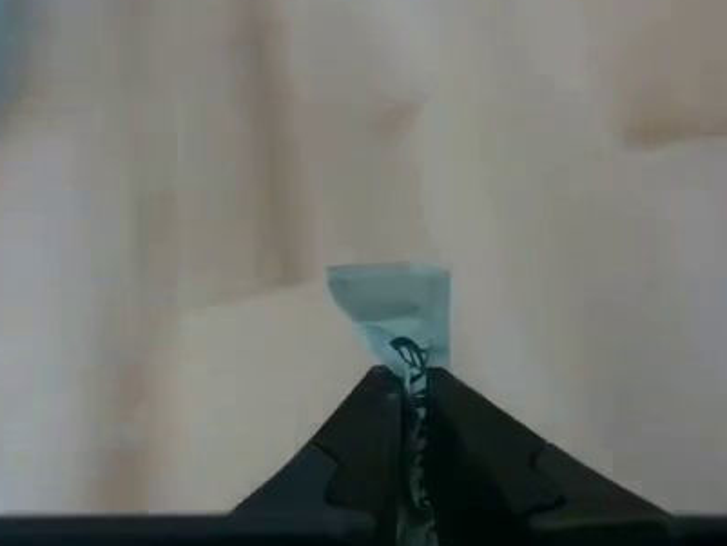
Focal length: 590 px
<question>Could you tell me how far apart the spot at pixel 488,158 and the spot at pixel 619,55 really are?</question>
<answer>about 4.6cm</answer>
<question>Looking at this photo, what's the depth of the spot at pixel 35,26?</question>
<answer>about 22.2cm</answer>
<question>Distance of the spot at pixel 249,410 from the lens?</question>
<answer>about 15.0cm</answer>
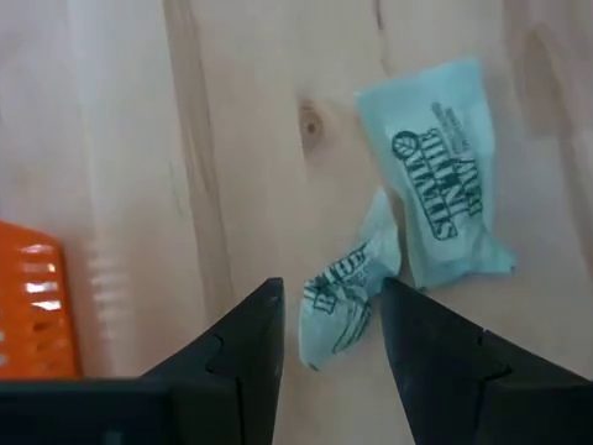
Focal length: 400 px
<question>Could you tell me how far apart the spot at pixel 331,126 and the spot at pixel 151,225 really are?</question>
<answer>about 7.4cm</answer>
<question>Looking at this photo, what's the depth of the spot at pixel 151,225?</question>
<answer>about 14.7cm</answer>
<question>Distance of the spot at pixel 36,74 from the lens?</question>
<answer>about 16.7cm</answer>
